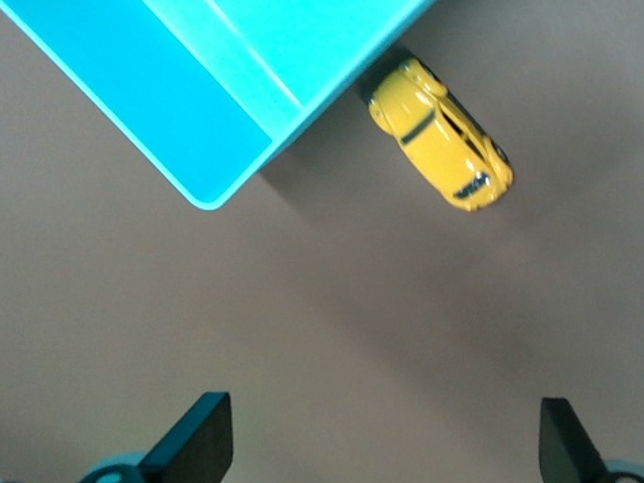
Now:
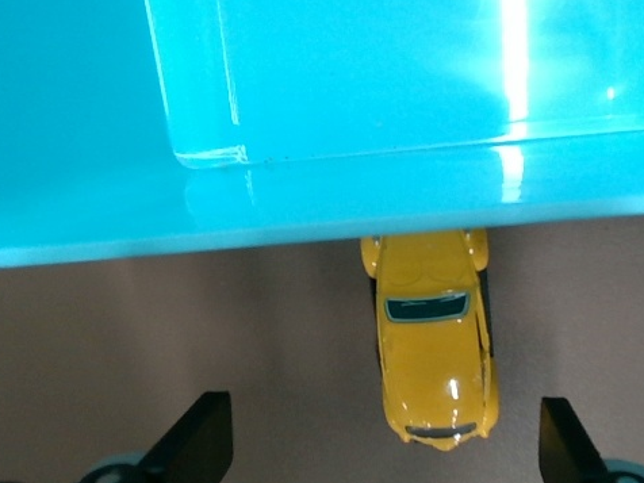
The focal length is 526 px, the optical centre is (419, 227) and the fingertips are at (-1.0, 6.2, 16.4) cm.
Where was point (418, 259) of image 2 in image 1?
[401, 108]
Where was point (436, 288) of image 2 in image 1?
[418, 117]
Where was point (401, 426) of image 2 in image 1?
[451, 197]
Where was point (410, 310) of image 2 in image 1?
[411, 134]
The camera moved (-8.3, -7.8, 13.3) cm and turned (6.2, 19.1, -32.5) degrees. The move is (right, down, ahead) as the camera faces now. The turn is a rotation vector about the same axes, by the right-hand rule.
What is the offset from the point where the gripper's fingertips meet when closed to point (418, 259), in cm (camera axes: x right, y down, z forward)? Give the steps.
Same point in image 1: (401, 108)
Lens distortion: small
Corrected for the turn = (401, 108) rotated by (-6.2, -19.1, 32.5) degrees = (284, 119)
Parallax in y = 119 - 259 = -140 px
Pixels from centre = 119 - 227 = -108 px
Depth = (focal length × move down - pixels from centre × move ahead) / parallax = (526 × (-7.8) - (-108) × 13.3) / (-140) = (-4102.8 - (-1436.4)) / (-140) = -2666.4 / (-140) = 19.0 cm
Right of the camera = (x - centre x) × depth / focal length = (418 - 419) × 19.0 / 526 = 0.0 cm
Down from the camera = (y - centre y) × depth / focal length = (259 - 227) × 19.0 / 526 = 1.2 cm
Offset = (right, down, depth) - fingertips = (0.0, 1.2, 19.0) - (-1.0, 6.2, 16.4) = (1.0, -5.0, 2.6) cm
Between the fingers? no
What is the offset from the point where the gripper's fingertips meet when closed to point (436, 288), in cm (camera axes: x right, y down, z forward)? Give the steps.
Same point in image 1: (418, 117)
Lens distortion: small
Corrected for the turn = (418, 117) rotated by (-6.2, -19.1, 32.5) degrees = (294, 137)
Parallax in y = 137 - 288 = -151 px
Pixels from centre = 137 - 227 = -90 px
Depth = (focal length × move down - pixels from centre × move ahead) / parallax = (526 × (-7.8) - (-90) × 13.3) / (-151) = (-4102.8 - (-1197)) / (-151) = -2905.8 / (-151) = 19.2 cm
Right of the camera = (x - centre x) × depth / focal length = (436 - 419) × 19.2 / 526 = 0.6 cm
Down from the camera = (y - centre y) × depth / focal length = (288 - 227) × 19.2 / 526 = 2.2 cm
Offset = (right, down, depth) - fingertips = (0.6, 2.2, 19.2) - (-1.0, 6.2, 16.4) = (1.6, -4.0, 2.8) cm
Between the fingers? no
